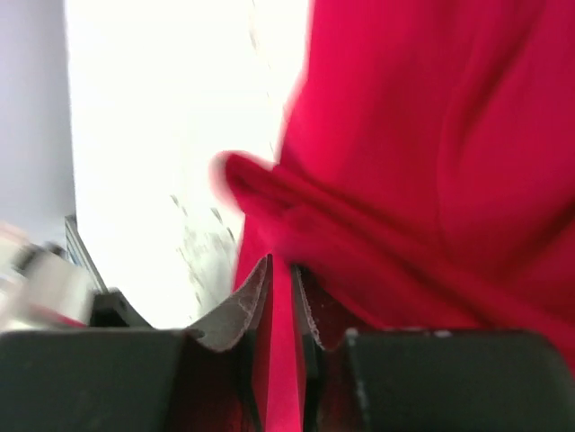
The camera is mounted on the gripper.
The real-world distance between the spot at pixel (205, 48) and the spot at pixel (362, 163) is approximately 15.0cm.
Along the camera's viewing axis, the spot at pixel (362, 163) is 12.5cm out.
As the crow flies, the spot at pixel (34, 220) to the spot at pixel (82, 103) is 29.7cm.
